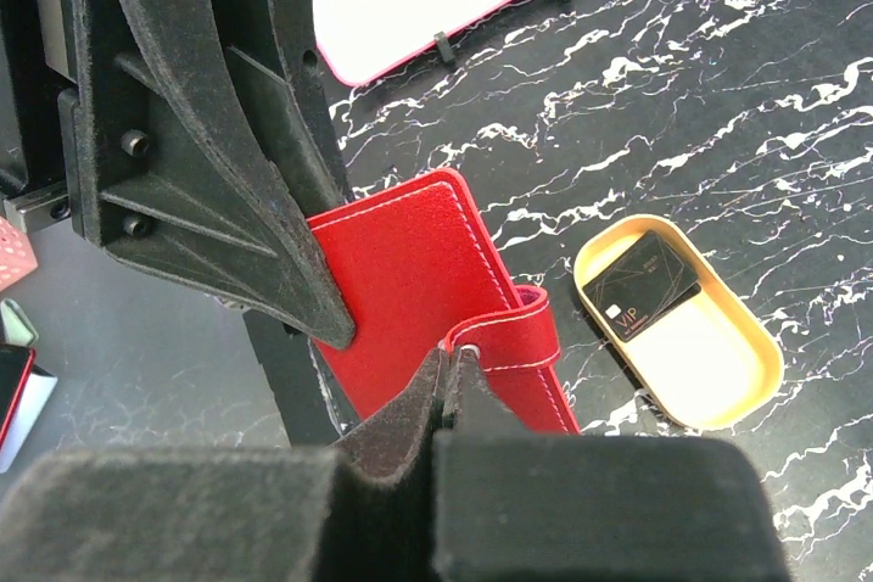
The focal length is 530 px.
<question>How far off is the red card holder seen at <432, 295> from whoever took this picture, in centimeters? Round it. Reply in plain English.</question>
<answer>In camera coordinates, the red card holder seen at <432, 295> has a depth of 15 centimeters.</answer>
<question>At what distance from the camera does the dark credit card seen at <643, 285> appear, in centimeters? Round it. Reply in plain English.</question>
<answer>Seen from the camera, the dark credit card seen at <643, 285> lies at a depth of 46 centimeters.</answer>
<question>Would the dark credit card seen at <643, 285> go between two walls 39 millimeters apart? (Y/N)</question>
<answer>N</answer>
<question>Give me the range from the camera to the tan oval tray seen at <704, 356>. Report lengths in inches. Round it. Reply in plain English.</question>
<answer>The tan oval tray seen at <704, 356> lies at roughly 18 inches from the camera.</answer>
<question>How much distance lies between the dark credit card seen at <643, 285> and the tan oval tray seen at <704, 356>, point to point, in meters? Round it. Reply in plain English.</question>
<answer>The real-world distance between the dark credit card seen at <643, 285> and the tan oval tray seen at <704, 356> is approximately 0.08 meters.</answer>
